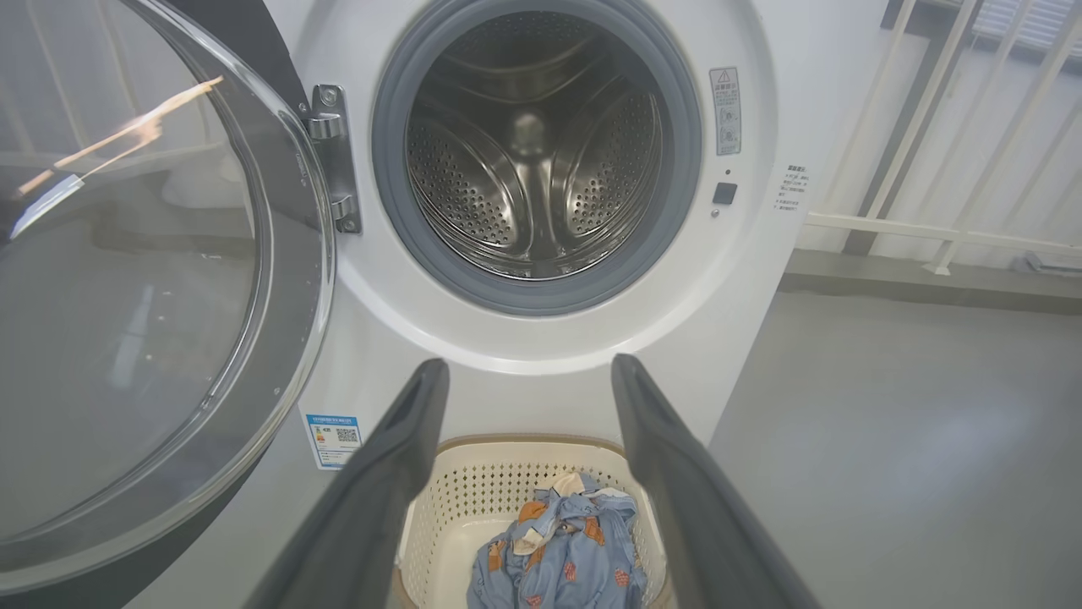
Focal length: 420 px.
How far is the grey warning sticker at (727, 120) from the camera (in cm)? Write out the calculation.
True size ≈ 8.1 cm
Endpoints: (723, 67), (730, 153)
Apparent size = sqrt((730 - 723)^2 + (153 - 67)^2) = 86 px
Distance = focal length * true size / apparent size = 420 * 8.1 / 86 = 39.6 cm
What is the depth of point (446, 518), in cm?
53.8
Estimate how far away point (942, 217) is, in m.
1.282
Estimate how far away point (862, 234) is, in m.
1.404
